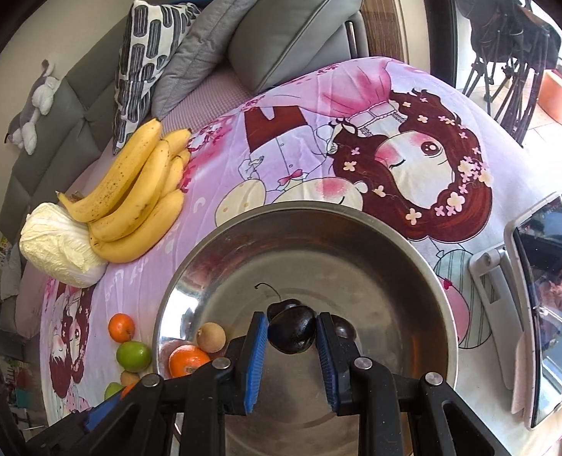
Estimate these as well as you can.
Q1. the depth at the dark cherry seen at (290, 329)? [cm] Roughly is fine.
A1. 11

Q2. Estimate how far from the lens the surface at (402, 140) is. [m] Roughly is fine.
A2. 0.20

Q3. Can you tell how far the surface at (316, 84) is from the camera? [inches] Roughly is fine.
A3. 12

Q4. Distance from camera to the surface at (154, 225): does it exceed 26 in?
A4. No.

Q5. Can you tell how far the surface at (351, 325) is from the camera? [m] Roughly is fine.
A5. 0.14

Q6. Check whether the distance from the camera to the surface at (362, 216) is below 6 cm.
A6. No.

